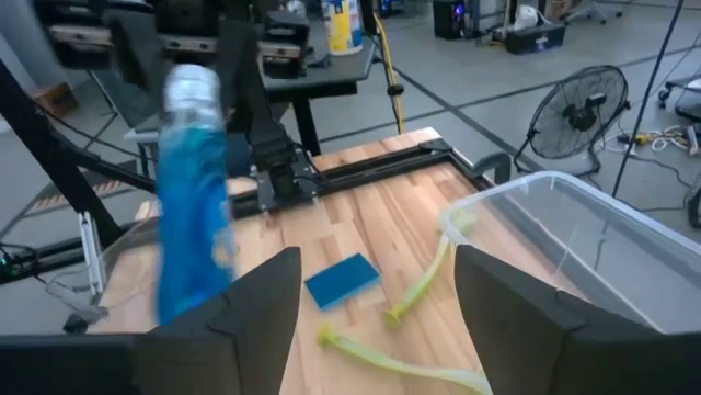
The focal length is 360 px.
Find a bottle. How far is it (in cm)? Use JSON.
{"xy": [195, 230], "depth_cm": 19.1}
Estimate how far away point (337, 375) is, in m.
0.439
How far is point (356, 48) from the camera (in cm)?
112.3
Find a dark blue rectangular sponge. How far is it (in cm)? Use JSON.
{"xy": [342, 280], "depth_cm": 55.2}
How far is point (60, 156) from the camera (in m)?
0.596
